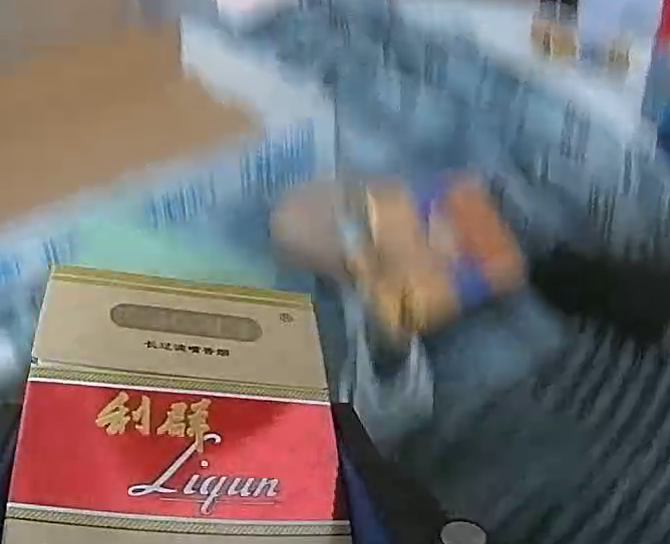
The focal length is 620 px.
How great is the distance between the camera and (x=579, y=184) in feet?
1.090

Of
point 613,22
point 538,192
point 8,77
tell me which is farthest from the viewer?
point 613,22

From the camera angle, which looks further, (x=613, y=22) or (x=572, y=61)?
(x=613, y=22)

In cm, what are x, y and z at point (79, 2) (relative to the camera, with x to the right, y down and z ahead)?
(-46.8, -52.6, 103.1)

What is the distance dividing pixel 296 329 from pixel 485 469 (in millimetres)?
108

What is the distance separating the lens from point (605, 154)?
35.1cm

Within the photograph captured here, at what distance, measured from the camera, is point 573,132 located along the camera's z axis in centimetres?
36.6

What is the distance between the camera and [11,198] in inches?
12.83

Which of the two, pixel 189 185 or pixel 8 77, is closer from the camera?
pixel 189 185

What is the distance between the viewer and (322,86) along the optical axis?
1.413 ft

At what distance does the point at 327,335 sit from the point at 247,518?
6.82 inches

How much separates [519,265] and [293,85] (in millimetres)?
172

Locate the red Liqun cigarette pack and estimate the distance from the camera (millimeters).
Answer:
(177, 513), 88 millimeters

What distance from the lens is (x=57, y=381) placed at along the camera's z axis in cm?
9.7

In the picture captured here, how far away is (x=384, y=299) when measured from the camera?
0.766 feet

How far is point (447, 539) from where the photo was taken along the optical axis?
3.12 inches

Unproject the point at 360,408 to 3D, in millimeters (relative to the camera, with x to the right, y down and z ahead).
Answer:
(11, 50, 227)

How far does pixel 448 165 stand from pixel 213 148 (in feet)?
0.481
